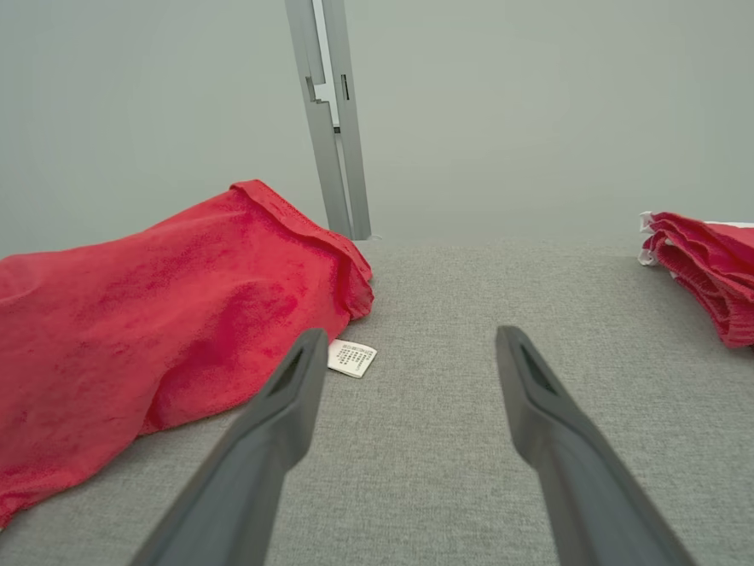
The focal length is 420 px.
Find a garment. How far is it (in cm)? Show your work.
Position in the image: (123, 333)
Opposite edges: (35, 252), (133, 440)
Span in pixels = sqrt((133 - 35)**2 + (440 - 252)**2) = 212 px
Physical span ~ 10.9 cm
Distance from the camera = focal length * physical span / span in pixels = 420 * 10.9 / 212 = 21.6 cm
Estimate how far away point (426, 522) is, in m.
0.183
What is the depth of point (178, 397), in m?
0.225
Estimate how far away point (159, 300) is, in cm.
23.4
